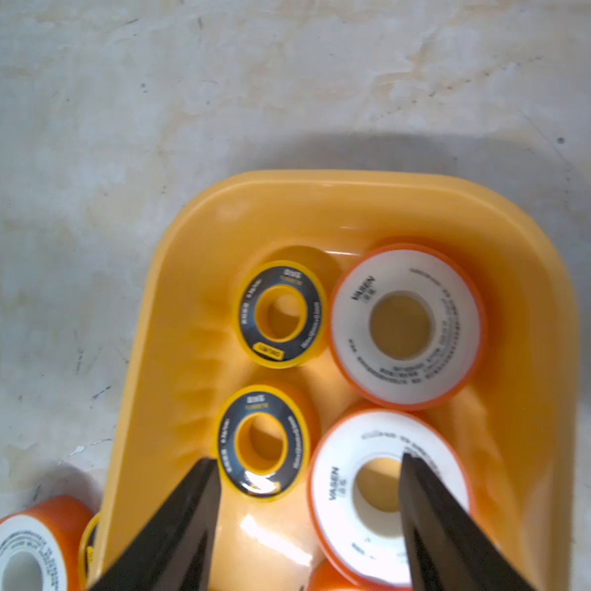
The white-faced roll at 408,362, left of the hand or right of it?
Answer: Right!
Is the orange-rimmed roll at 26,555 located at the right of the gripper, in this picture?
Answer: no
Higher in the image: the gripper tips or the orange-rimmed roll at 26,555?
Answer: The gripper tips are higher in the image.
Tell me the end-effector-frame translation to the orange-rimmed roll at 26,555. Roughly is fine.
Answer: Move 16 cm left, 13 cm down and 4 cm forward.
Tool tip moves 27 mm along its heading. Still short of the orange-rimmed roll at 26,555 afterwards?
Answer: yes
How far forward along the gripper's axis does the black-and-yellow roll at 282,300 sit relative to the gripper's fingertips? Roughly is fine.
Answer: 10 cm along the approach axis.
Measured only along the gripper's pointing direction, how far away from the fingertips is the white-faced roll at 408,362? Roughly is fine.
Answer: 6 cm forward.
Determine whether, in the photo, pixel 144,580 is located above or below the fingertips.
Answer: Pixel 144,580 appears below the fingertips in the photo.
